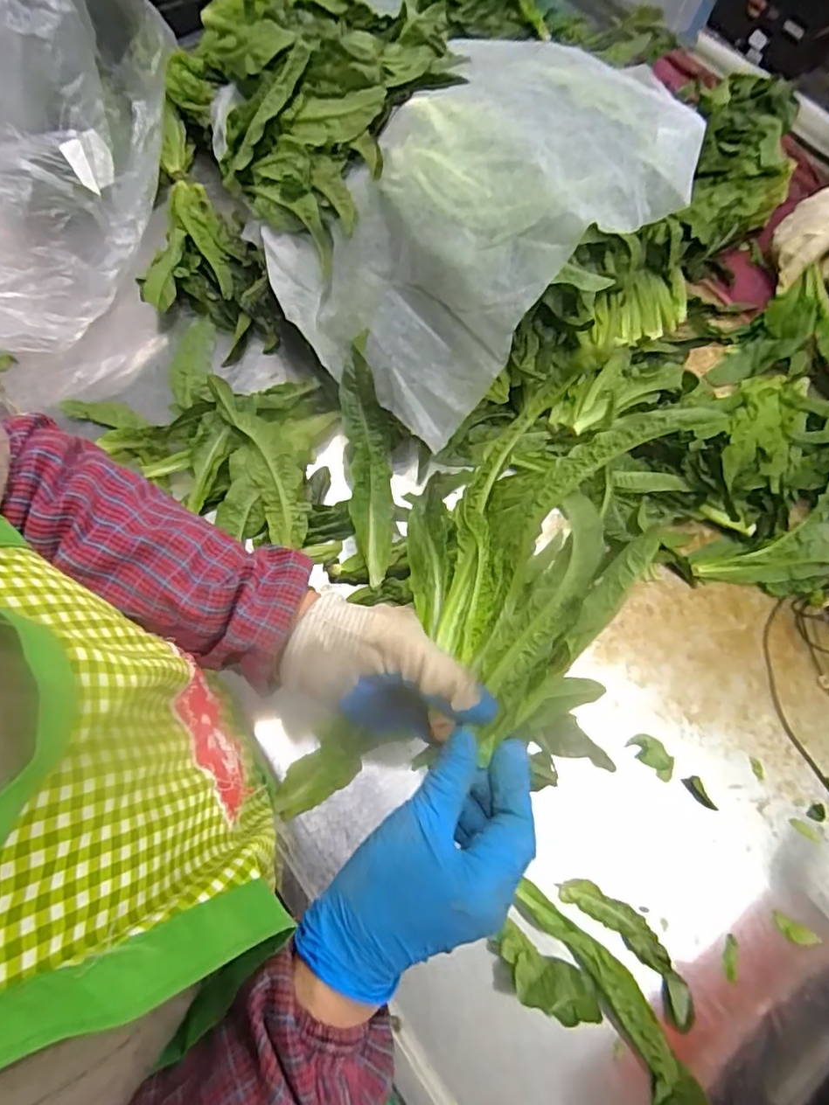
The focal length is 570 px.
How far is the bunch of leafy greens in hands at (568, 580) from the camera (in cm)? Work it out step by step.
Opposite edges: (686, 398), (547, 758)
Physical size ~ 23.6 cm
Apparent size = sqrt((686 - 547)**2 + (758 - 398)**2) = 386 px
Distance from the camera = focal length * physical size / apparent size = 570 * 23.6 / 386 = 34.8 cm
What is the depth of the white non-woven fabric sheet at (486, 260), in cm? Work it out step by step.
Opposite edges: (334, 378), (646, 67)
Physical size ~ 42.1 cm
Apparent size = sqrt((646 - 334)**2 + (378 - 67)**2) = 441 px
Distance from the camera = focal length * physical size / apparent size = 570 * 42.1 / 441 = 54.4 cm
